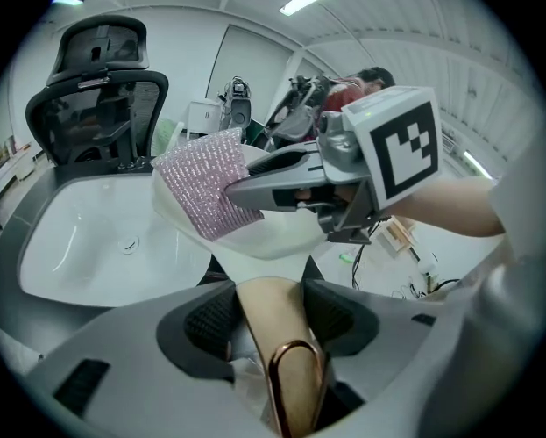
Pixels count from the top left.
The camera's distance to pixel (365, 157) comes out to six centimetres.
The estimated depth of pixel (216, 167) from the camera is eleven centimetres.
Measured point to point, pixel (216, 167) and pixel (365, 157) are twelve centimetres apart.
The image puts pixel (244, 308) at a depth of eight centimetres.
